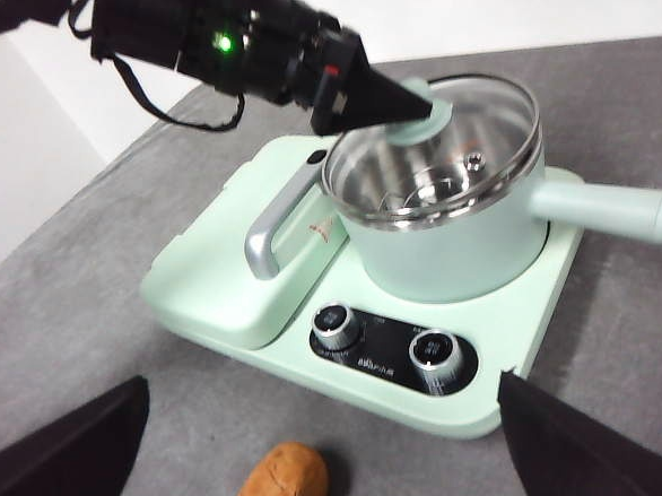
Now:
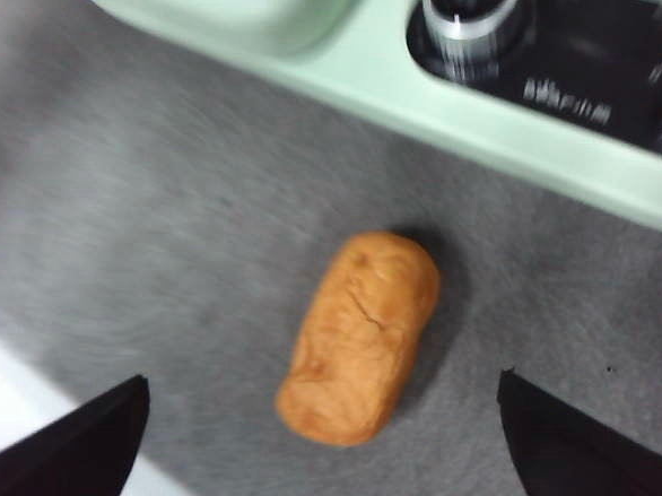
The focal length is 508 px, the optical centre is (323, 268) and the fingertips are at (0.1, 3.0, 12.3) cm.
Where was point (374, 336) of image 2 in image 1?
[278, 494]
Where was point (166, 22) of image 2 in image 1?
[195, 331]
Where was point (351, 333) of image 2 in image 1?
[266, 493]
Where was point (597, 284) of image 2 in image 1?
[418, 480]
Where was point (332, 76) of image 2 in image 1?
[277, 359]
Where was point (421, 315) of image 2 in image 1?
[309, 486]
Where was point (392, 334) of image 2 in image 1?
[288, 493]
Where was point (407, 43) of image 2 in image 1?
[309, 342]
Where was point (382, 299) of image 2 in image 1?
[285, 472]
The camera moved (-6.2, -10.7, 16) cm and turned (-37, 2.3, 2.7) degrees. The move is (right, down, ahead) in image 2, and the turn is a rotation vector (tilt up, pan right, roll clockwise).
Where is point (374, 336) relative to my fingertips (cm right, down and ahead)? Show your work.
In image 1: (278, 494)
Lens distortion: small
With the camera's turn undone = (278, 494) rotated by (37, -2.3, -2.7) degrees = (263, 153)
Disparity in y = 153 - 336 = -183 px
Pixels from centre = 153 - 268 = -115 px
Depth = (focal length * move down - pixels from centre * move ahead) / disparity = (508 * (-10.7) - (-115) * 16) / (-183) = (-5435.6 - (-1840)) / (-183) = -3595.6 / (-183) = 19.6 cm
Right of the camera = (x - centre x) * depth / focal length = (374 - 323) * 19.6 / 508 = 2.0 cm
Down from the camera = (y - centre y) * depth / focal length = (336 - 268) * 19.6 / 508 = 2.6 cm
Offset = (right, down, depth) - fingertips = (2.0, 2.6, 19.6) - (0.1, 3.0, 12.3) = (1.9, -0.4, 7.3) cm
If I closed now, would that point be between the fingertips? no
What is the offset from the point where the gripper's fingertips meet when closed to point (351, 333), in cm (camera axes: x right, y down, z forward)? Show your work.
In image 1: (266, 493)
Lens distortion: small
With the camera's turn undone = (266, 493) rotated by (37, -2.3, -2.7) degrees = (251, 153)
Disparity in y = 153 - 333 = -180 px
Pixels from centre = 153 - 268 = -115 px
Depth = (focal length * move down - pixels from centre * move ahead) / disparity = (508 * (-10.7) - (-115) * 16) / (-180) = (-5435.6 - (-1840)) / (-180) = -3595.6 / (-180) = 20.0 cm
Right of the camera = (x - centre x) * depth / focal length = (351 - 323) * 20.0 / 508 = 1.1 cm
Down from the camera = (y - centre y) * depth / focal length = (333 - 268) * 20.0 / 508 = 2.6 cm
Offset = (right, down, depth) - fingertips = (1.1, 2.6, 20.0) - (0.1, 3.0, 12.3) = (1.0, -0.4, 7.7) cm
If I closed now, would that point be between the fingertips? no
